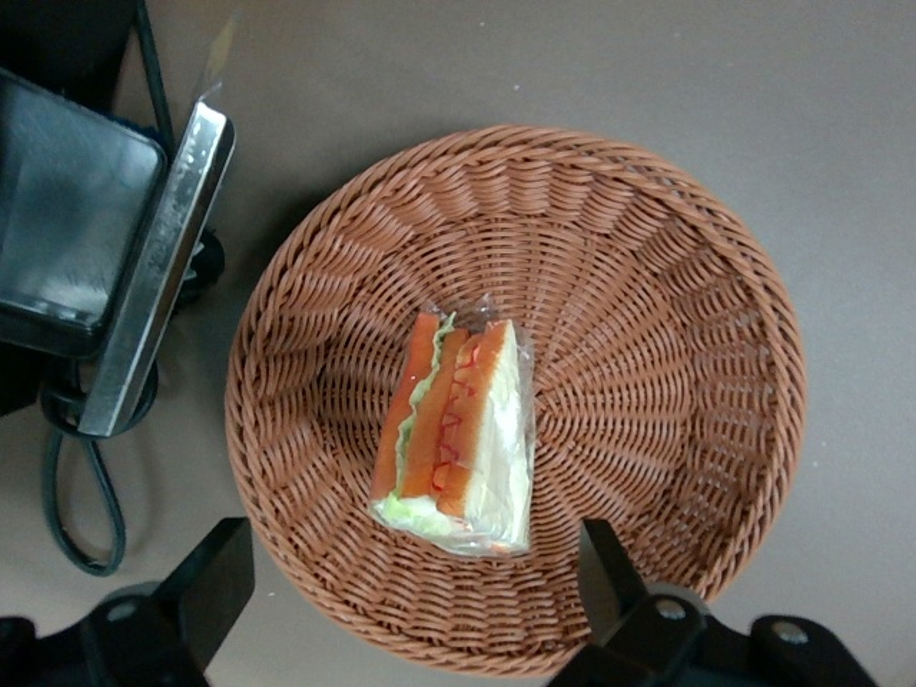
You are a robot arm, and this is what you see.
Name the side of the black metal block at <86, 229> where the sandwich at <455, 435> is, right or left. right
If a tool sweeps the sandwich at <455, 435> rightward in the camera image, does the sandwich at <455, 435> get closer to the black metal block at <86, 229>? no
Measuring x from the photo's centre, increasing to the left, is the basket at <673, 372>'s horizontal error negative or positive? negative
